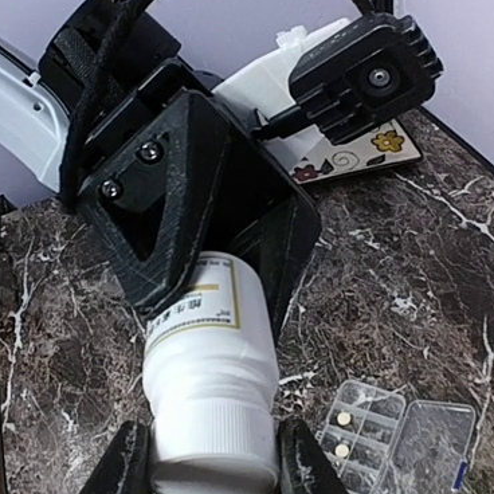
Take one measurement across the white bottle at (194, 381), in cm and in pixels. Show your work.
Physical span ≈ 3.1 cm
Edges: (144, 381), (277, 381)
Apparent span = 277 - 144 = 133 px
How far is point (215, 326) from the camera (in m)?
0.105
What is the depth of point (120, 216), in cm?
16.5
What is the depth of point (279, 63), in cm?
18.1
